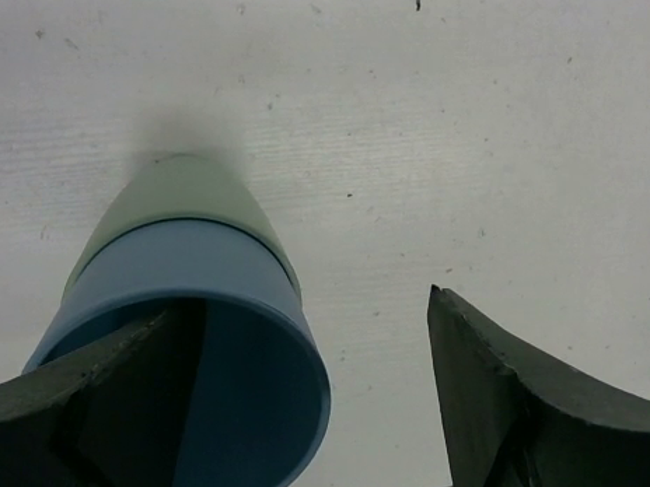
Operator: To centre the pale green cup at (x=187, y=195) in a zoomed-in view, which direction should the image itself be dragged, left or right?
Robot: Right
Operator: Which half of a non-mirrored copy of this photo contains the pale green cup at (x=187, y=195), right or left?
Robot: Left
Operator: If the photo were flipped upside down, which of the pale green cup at (x=187, y=195) or the light blue cup at (x=215, y=358) would end up nearer the top edge?
Robot: The light blue cup
